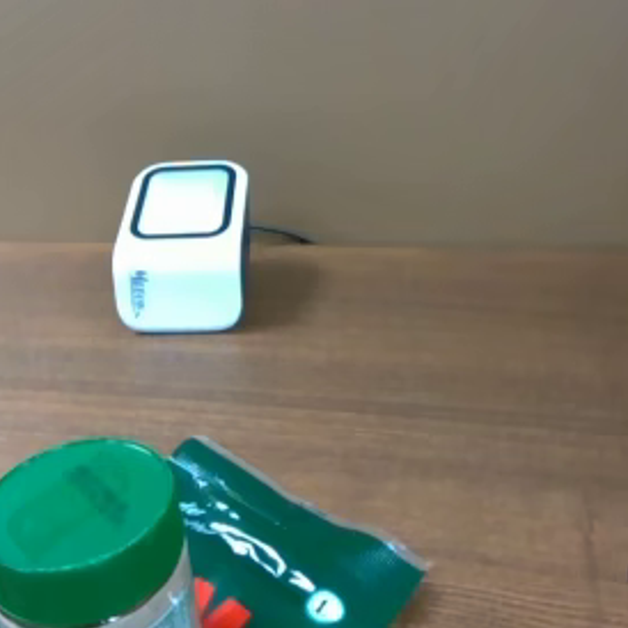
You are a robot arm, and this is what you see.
Camera depth of the jar near column 81, row 528 relative to the white barcode scanner near column 182, row 246: closer.
In this shot, the vertical image direction of the white barcode scanner near column 182, row 246 with respect to the jar near column 81, row 528 is up.
To sit at the horizontal centre of the frame, the jar near column 81, row 528 should move right.
the way the white barcode scanner near column 182, row 246 has to move sideways to be horizontally centred in the shot: right.
